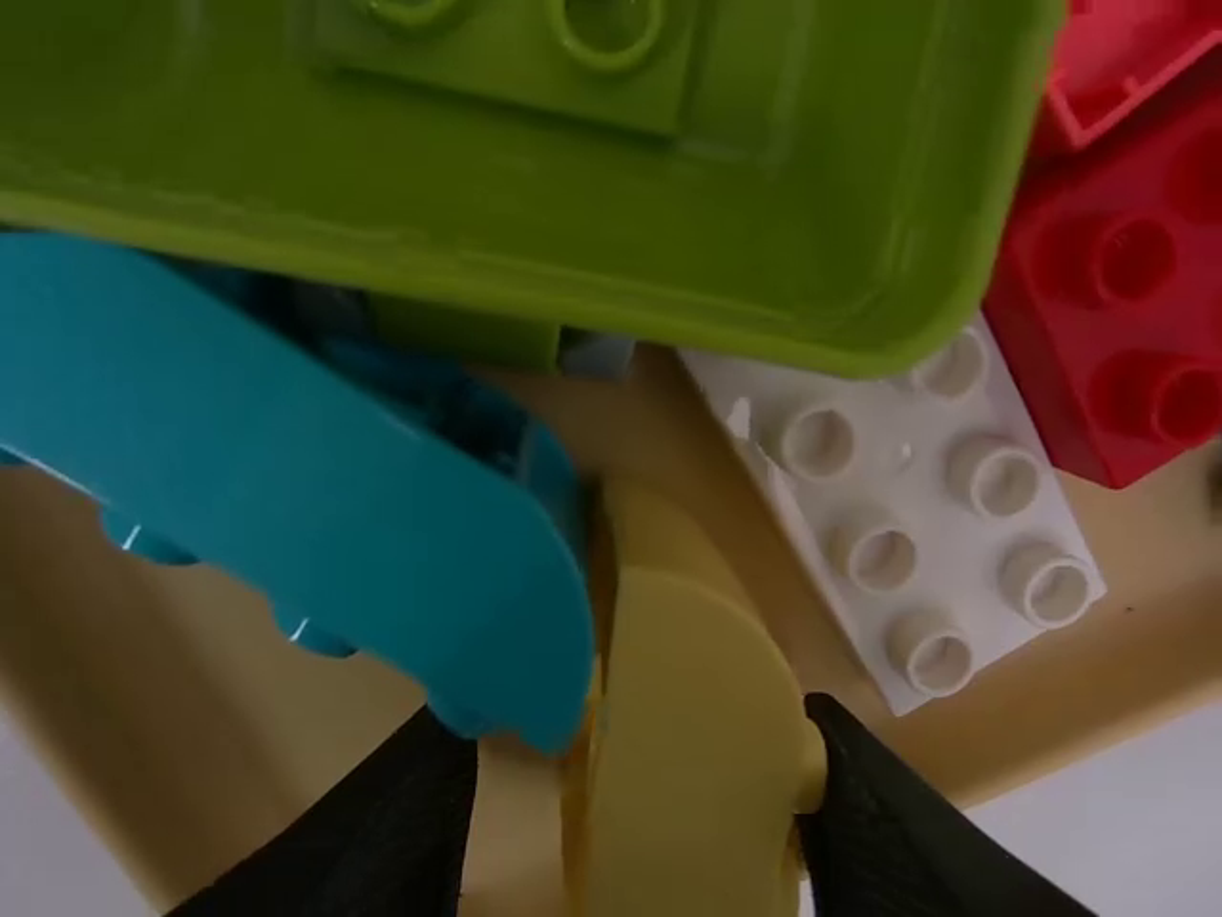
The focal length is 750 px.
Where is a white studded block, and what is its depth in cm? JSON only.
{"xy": [907, 505], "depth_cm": 8.8}
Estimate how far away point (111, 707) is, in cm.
9.3
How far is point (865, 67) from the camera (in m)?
0.059
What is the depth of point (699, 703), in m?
0.073
